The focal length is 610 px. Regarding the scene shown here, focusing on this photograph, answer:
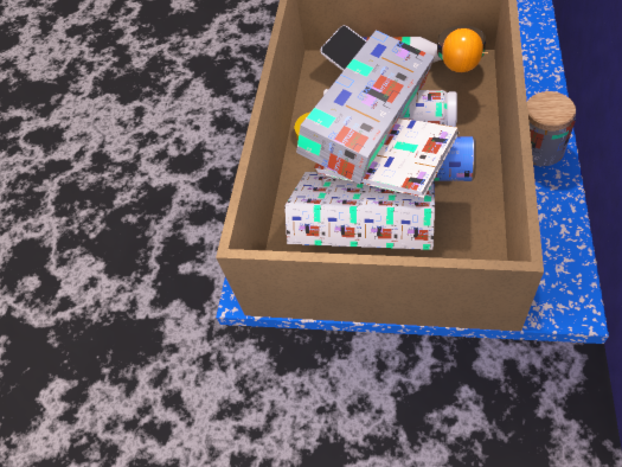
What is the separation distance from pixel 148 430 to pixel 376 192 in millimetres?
983

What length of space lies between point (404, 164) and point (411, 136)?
2.07 inches

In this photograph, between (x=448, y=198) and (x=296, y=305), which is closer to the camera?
(x=296, y=305)

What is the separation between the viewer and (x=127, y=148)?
207.2 cm

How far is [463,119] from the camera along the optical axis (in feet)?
3.506

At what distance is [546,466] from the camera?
4.473 feet

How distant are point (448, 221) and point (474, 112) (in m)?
0.243

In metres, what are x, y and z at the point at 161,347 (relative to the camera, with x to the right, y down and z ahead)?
(-0.398, 0.305, 1.650)

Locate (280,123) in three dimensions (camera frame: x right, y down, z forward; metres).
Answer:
(-0.052, -0.187, 1.033)

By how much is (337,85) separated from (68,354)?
1185 millimetres

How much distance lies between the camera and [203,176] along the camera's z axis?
77.29 inches

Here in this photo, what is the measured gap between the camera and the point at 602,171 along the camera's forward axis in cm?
153.5

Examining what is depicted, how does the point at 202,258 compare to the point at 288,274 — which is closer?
the point at 288,274

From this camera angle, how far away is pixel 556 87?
1087 millimetres

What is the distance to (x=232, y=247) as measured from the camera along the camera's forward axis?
2.618ft

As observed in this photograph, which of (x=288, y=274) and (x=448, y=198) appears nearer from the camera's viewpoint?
(x=288, y=274)

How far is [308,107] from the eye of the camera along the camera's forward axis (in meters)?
1.132
